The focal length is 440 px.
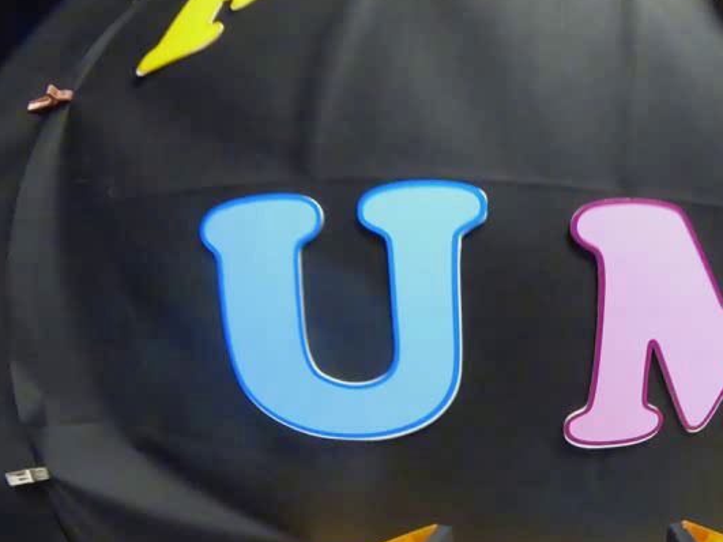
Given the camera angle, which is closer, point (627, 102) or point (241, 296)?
point (627, 102)

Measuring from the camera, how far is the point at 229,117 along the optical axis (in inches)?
20.91

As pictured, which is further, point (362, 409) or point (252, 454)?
point (252, 454)

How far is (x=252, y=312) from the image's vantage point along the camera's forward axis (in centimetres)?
51.4

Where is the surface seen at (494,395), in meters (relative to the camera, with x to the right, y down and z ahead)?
(0.139, 0.152, 0.432)

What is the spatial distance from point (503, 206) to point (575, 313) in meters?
0.15

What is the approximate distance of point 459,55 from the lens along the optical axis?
44.1 cm

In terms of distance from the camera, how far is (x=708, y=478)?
35.3cm

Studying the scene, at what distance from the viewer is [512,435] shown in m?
0.43

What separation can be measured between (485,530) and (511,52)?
682mm

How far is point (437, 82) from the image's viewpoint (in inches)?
17.52

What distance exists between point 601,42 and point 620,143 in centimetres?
15.6

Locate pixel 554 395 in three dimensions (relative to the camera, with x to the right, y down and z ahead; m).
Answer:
(0.200, 0.151, 0.409)

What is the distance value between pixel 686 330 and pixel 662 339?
0.03 metres

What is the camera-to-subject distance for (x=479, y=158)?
42.6cm

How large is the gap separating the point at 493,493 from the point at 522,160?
44.6 cm

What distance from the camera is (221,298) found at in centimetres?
53.2

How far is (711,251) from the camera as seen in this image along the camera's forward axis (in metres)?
0.34

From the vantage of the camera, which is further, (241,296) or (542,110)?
(241,296)

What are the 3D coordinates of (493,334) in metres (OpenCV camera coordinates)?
(0.134, 0.074, 0.426)

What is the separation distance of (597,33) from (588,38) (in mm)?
15
